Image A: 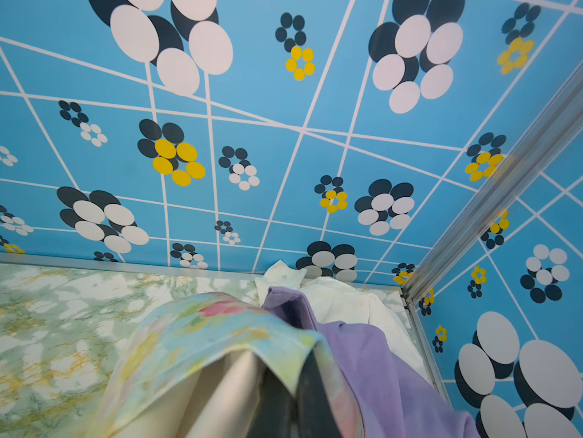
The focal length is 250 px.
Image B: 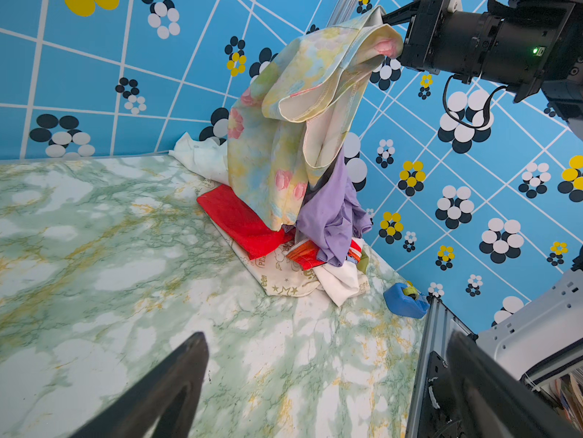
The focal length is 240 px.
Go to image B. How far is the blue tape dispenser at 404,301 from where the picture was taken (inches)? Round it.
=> 23 in
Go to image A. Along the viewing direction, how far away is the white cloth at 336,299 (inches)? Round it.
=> 19 in
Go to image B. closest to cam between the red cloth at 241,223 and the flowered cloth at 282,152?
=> The flowered cloth
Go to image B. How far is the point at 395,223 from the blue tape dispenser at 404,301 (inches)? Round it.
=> 10 in
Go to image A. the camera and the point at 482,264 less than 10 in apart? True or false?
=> False
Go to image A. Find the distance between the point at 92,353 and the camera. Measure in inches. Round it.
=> 17 in
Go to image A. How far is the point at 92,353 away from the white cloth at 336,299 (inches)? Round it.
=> 18 in
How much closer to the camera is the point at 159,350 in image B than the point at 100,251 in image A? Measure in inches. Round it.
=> 8 in
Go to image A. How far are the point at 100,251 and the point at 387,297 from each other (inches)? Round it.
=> 28 in
